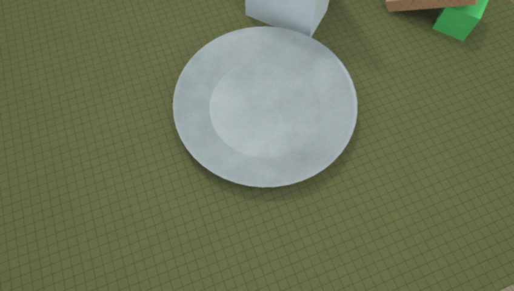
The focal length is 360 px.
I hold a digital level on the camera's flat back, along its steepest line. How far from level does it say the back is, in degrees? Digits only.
23

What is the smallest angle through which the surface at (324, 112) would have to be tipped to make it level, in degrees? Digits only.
21

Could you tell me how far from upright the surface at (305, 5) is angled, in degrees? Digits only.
0

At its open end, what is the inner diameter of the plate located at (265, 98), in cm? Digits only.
23

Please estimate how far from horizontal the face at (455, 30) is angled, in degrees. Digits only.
90

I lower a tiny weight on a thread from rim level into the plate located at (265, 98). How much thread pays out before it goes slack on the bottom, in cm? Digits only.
2

